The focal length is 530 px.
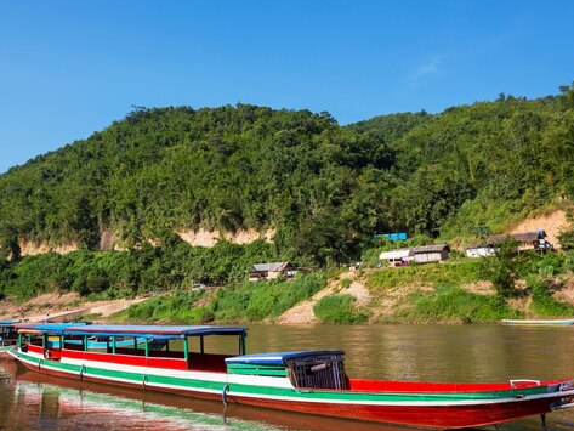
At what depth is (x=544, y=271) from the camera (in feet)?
183

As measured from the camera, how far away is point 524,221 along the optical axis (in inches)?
2777

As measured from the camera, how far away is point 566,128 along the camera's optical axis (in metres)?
72.8

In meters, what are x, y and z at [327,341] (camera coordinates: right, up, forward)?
(3.11, -9.90, 41.54)

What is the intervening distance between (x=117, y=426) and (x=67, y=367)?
11.0 meters

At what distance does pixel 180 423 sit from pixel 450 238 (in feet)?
221

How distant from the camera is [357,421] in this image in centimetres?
1622

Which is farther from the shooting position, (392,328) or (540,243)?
(540,243)

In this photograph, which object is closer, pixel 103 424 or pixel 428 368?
pixel 103 424

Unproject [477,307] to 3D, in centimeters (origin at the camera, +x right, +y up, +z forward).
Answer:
(1940, -946, 5531)

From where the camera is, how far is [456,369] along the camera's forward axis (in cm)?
2581

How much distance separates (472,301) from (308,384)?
140 ft

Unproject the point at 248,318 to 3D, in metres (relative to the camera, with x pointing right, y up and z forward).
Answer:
(-5.37, -14.20, 72.34)

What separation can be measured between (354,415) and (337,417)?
0.73 m

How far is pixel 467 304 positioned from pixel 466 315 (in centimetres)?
140

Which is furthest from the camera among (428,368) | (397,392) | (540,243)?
(540,243)

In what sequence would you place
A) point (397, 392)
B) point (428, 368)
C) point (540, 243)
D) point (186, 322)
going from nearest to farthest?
point (397, 392) < point (428, 368) < point (540, 243) < point (186, 322)

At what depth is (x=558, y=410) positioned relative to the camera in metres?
17.4

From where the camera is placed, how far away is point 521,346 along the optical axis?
111 feet

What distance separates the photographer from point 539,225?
6838cm

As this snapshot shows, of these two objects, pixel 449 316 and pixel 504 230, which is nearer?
pixel 449 316

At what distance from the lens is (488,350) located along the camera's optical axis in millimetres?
32702

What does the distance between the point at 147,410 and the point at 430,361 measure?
16.1m
